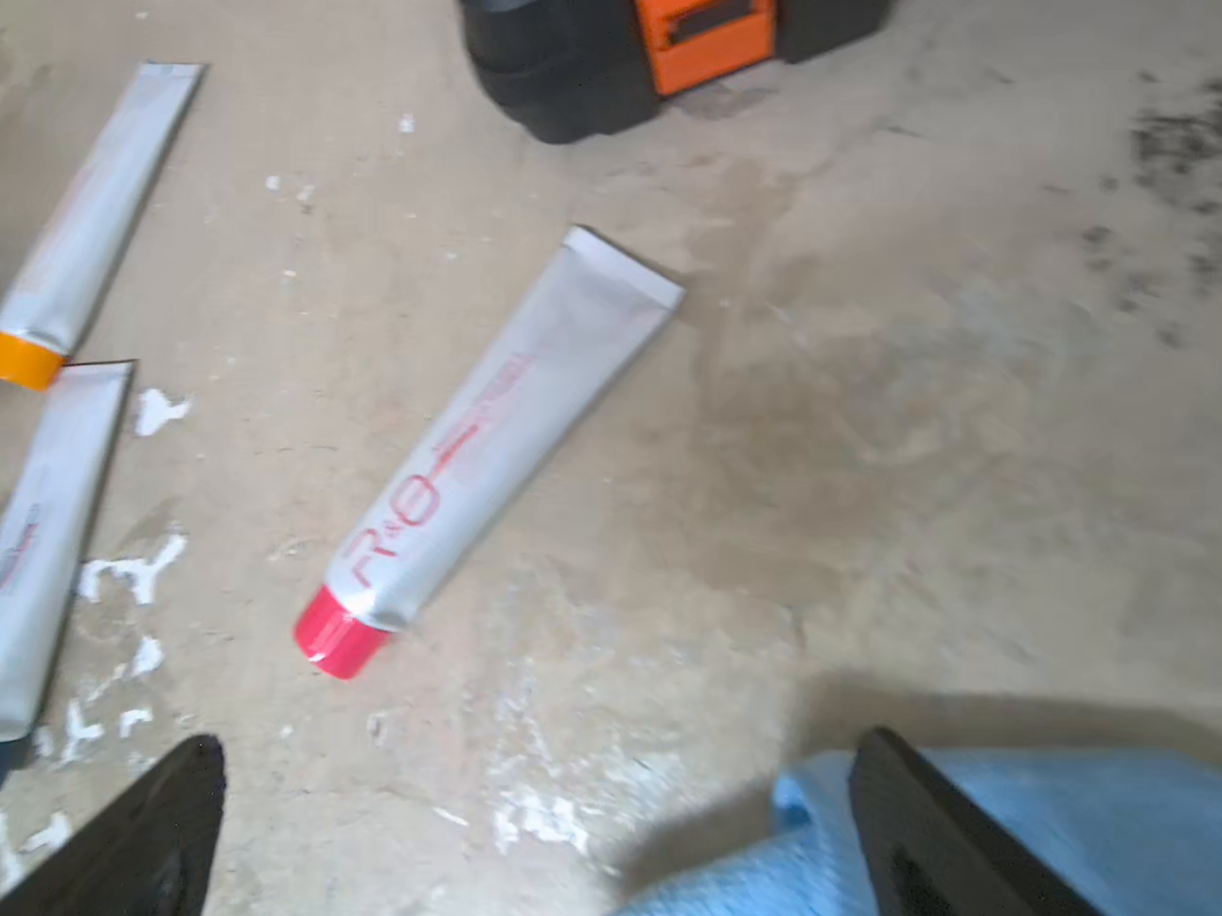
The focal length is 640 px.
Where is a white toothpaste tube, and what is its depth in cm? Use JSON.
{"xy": [597, 303], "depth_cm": 22.0}
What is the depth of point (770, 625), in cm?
18.6
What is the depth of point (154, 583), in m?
0.268
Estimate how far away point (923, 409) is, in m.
0.185
